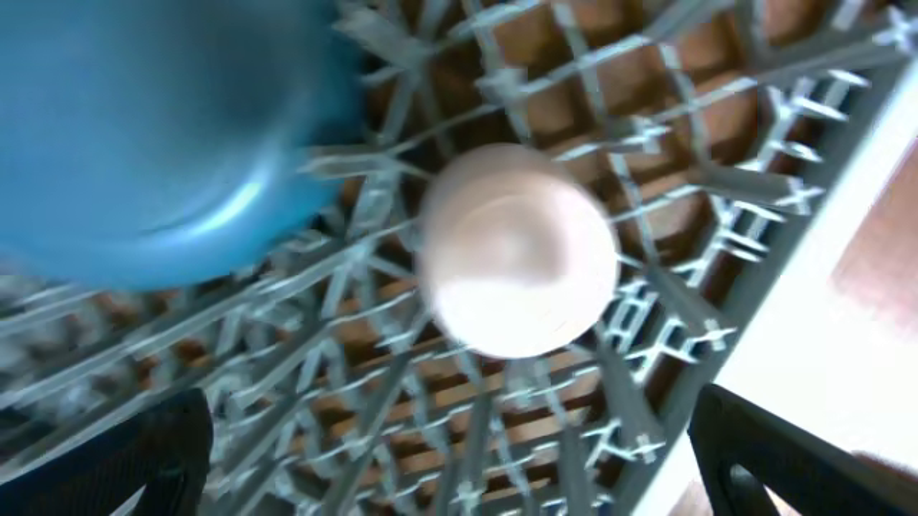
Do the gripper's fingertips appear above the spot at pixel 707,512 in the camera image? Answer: Yes.
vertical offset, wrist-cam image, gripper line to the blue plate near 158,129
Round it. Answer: That's 4 cm up, gripper frame.
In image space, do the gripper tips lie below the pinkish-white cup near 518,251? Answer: Yes.
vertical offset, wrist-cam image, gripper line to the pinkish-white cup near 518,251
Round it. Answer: That's 2 cm up, gripper frame.
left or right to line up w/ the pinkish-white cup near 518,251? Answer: Going by the photo, right.
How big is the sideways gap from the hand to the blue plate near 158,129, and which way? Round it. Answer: It's 11 cm to the left.
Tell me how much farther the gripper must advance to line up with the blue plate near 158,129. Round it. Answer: Close to 10 cm.
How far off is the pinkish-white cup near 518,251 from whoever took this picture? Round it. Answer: Roughly 13 cm from the viewpoint.
